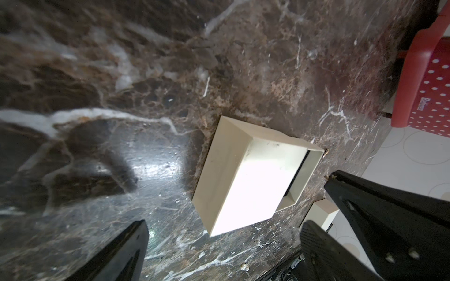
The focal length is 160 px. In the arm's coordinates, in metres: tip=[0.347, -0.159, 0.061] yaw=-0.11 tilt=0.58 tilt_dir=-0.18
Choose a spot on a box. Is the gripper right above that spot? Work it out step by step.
Box: at (260, 166)
Spot straight below the gripper: (190, 179)
Gap right in the picture ≈ 0.040 m
Gap up in the picture ≈ 0.022 m
Picture right, in the arm's axes = (cos(yaw), sin(yaw)) = (cos(-0.11), sin(-0.11)) = (0.994, -0.110)
Picture up, in the arm's axes = (-sin(yaw), cos(yaw)) = (0.110, 0.994)
Move = gap right · picture right + gap up · picture up = 0.040 · (0.994, -0.110) + 0.022 · (0.110, 0.994) = (0.042, 0.017) m
Target = tip + move = (0.347, -0.159) + (0.042, 0.017) = (0.389, -0.142) m
Distance to move = √(0.042² + 0.017²) = 0.045 m
Lined up (within 0.02 m)? 0.045 ≥ 0.02, so no
